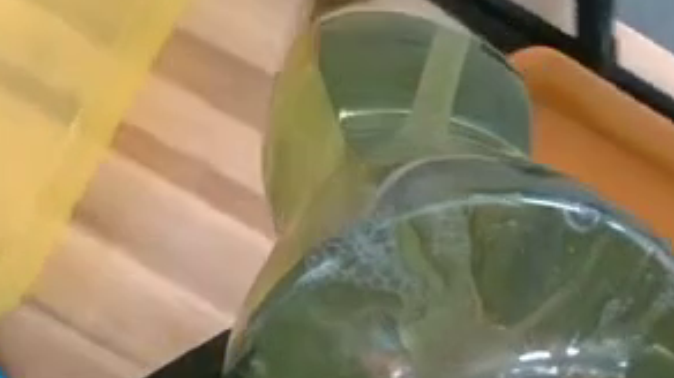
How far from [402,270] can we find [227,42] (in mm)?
320

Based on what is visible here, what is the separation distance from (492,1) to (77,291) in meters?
0.253

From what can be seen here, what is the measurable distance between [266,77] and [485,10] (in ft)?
0.372

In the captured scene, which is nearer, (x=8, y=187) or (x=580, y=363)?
(x=580, y=363)

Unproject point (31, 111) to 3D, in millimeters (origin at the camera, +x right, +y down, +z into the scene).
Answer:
(-152, -38, 394)

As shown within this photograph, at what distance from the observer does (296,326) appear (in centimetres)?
8.5

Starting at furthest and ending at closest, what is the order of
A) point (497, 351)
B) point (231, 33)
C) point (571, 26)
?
point (231, 33) → point (571, 26) → point (497, 351)

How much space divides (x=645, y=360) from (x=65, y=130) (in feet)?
1.170

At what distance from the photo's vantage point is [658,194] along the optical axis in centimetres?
36.7

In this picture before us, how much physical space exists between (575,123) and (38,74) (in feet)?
0.885

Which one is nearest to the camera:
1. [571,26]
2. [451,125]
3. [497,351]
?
[497,351]

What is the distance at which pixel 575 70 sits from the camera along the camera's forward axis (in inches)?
12.13

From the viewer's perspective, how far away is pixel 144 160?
1.280 ft

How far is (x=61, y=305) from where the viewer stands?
393mm

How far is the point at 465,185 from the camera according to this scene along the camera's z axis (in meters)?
0.086

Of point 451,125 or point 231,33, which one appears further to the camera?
point 231,33

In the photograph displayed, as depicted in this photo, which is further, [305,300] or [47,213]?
[47,213]

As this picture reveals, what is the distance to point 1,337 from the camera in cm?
39.5

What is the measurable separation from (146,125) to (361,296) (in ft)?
1.063

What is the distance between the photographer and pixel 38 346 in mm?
394

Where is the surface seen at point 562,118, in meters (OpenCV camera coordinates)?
(0.112, -0.035, 0.364)

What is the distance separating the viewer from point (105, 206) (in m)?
0.392

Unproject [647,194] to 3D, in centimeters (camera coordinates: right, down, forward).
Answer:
(15.8, 0.3, 36.8)
